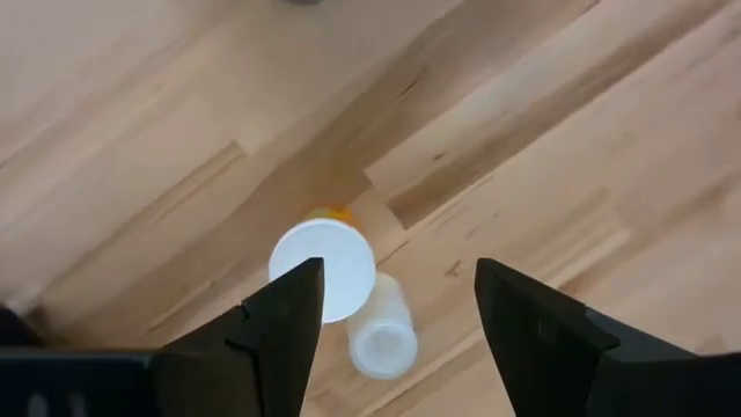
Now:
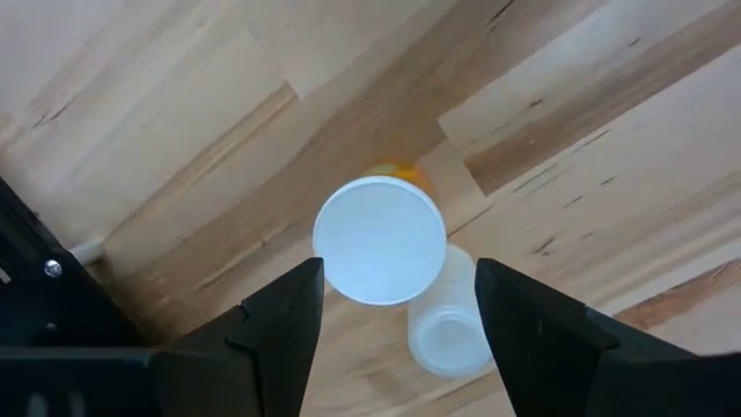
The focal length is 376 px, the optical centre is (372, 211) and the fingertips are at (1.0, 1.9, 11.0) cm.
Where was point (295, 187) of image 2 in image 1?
[242, 231]
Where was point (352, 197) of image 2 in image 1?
[301, 236]
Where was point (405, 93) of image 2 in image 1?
[337, 150]
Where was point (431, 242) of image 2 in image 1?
[364, 270]
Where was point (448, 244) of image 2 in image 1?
[377, 272]
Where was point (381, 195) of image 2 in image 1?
[325, 233]
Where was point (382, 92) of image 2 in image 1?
[317, 149]
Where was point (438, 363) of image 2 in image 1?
[375, 367]
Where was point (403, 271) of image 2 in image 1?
[343, 292]
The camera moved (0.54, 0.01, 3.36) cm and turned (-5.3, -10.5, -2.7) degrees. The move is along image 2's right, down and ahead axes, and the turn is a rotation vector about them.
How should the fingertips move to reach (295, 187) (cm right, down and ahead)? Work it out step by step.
Match in image 1: (242, 231)
Lens distortion: small
Corrected for the turn = (242, 231) rotated by (5.3, 10.5, 2.7) degrees = (315, 192)
Disparity in x = 315 - 295 = 20 px
Pixels from centre = 315 - 372 = -57 px
Depth = (focal length * move right - pixels from centre * move ahead) / disparity = (376 * 0.54 - (-57) * 3.36) / 20 = (203.04 - (-191.52)) / 20 = 394.56 / 20 = 19.7 cm
Right of the camera = (x - centre x) * depth / focal length = (295 - 372) * 19.7 / 376 = -4.0 cm
Down from the camera = (y - centre y) * depth / focal length = (187 - 211) * 19.7 / 376 = -1.3 cm
From the fingertips = (right, down, depth) - fingertips = (-4.0, -1.3, 19.7) - (1.0, 1.9, 11.0) = (-5.0, -3.2, 8.7) cm
Between the fingers? no
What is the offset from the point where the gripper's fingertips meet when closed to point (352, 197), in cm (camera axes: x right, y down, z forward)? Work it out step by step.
Match in image 1: (301, 236)
Lens distortion: small
Corrected for the turn = (301, 236) rotated by (5.3, 10.5, 2.7) degrees = (371, 199)
Disparity in x = 371 - 352 = 19 px
Pixels from centre = 371 - 372 = -1 px
Depth = (focal length * move right - pixels from centre * move ahead) / disparity = (376 * 0.54 - (-1) * 3.36) / 19 = (203.04 - (-3.36)) / 19 = 206.4 / 19 = 10.9 cm
Right of the camera = (x - centre x) * depth / focal length = (352 - 372) * 10.9 / 376 = -0.6 cm
Down from the camera = (y - centre y) * depth / focal length = (197 - 211) * 10.9 / 376 = -0.4 cm
From the fingertips = (right, down, depth) - fingertips = (-0.6, -0.4, 10.9) - (1.0, 1.9, 11.0) = (-1.6, -2.3, -0.1) cm
Between the fingers? no
